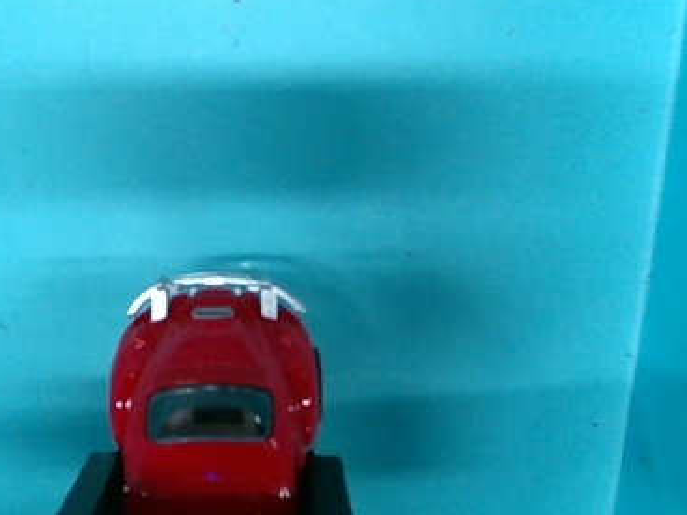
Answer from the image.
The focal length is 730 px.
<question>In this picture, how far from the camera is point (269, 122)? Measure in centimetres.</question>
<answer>18.4</answer>
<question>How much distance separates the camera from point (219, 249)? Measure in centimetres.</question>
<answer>19.3</answer>
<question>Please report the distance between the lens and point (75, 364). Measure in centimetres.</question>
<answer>19.9</answer>
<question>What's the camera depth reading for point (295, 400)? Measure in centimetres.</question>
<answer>15.6</answer>
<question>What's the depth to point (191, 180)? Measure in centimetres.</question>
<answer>18.6</answer>
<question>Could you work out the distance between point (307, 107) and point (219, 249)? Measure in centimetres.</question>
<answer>4.5</answer>
